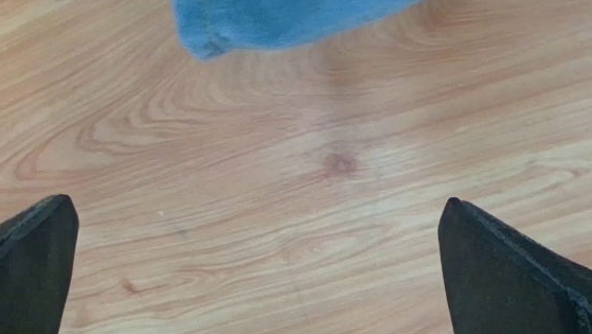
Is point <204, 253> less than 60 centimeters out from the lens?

Yes

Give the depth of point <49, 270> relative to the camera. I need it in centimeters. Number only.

12.9

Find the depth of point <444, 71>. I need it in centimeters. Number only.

29.9

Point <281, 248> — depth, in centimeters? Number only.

33.7

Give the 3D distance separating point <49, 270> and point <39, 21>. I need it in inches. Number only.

9.6

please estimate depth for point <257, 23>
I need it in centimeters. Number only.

28.5

